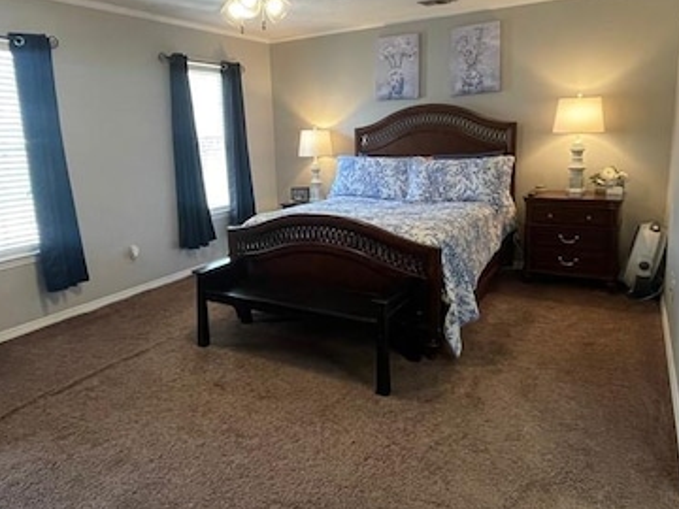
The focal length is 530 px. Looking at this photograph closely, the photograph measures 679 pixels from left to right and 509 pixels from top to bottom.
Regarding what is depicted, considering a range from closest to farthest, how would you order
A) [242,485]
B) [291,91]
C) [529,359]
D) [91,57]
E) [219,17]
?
[242,485]
[529,359]
[91,57]
[219,17]
[291,91]

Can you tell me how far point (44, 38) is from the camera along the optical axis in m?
3.52

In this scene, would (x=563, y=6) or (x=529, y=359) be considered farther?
(x=563, y=6)

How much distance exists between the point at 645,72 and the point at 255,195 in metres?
3.74

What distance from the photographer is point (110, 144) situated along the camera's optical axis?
414cm

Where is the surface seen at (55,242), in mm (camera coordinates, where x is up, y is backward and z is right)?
(96, -3730, -2077)

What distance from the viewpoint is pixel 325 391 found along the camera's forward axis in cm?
282

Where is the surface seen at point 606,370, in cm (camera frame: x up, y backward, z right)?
(-63, -300, 145)

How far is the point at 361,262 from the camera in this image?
3.24 metres

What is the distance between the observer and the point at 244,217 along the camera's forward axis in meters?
5.46

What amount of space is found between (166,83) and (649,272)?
4218 mm

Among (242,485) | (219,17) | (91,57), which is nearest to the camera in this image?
(242,485)

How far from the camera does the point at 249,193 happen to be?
5481 millimetres

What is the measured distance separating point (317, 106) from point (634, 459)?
14.3 ft

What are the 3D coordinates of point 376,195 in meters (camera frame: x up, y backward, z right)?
(0.55, -4.75, 0.32)

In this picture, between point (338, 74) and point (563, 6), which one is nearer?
point (563, 6)

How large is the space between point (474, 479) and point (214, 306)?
2.57 metres

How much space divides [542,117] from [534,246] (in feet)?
3.72

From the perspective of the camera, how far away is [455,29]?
4.73m

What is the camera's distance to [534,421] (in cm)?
253

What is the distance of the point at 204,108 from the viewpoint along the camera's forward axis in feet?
16.4

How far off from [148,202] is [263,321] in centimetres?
164

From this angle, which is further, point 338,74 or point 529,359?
point 338,74
